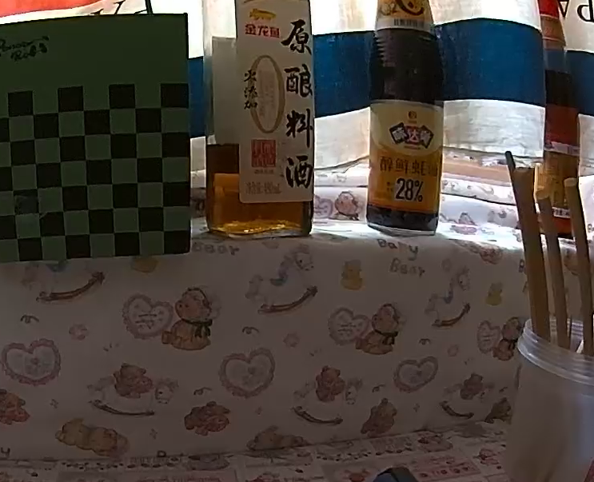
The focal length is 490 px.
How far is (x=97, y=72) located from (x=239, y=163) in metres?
0.102

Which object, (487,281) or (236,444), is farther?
(487,281)

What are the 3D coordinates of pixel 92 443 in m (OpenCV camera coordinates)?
(-0.128, 0.130, 0.276)

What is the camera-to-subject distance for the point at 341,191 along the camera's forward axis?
0.429m

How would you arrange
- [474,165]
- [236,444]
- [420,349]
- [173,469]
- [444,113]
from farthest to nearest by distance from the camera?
[474,165] → [444,113] → [420,349] → [236,444] → [173,469]

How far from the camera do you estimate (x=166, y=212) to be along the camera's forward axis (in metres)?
0.252

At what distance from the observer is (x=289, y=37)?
0.298m

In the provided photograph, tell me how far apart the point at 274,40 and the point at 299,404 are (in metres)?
0.234

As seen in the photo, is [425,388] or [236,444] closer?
[236,444]

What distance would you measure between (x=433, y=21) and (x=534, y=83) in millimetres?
92

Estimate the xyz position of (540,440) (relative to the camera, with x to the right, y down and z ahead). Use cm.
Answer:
(17.1, 11.9, 28.0)

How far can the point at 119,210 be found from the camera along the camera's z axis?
0.243m

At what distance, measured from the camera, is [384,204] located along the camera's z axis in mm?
376

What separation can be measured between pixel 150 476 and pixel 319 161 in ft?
0.855

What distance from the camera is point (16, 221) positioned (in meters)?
0.225

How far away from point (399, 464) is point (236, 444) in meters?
0.117

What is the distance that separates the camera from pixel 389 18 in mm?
352

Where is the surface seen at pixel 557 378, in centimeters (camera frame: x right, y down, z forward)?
(16.8, 7.4, 26.9)

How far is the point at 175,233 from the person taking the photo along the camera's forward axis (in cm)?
25.6

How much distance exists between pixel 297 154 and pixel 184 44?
0.344ft

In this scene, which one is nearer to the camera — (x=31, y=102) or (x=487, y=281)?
(x=31, y=102)

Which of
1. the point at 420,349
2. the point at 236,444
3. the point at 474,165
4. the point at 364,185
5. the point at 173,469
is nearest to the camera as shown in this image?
the point at 173,469

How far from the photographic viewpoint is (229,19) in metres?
0.281
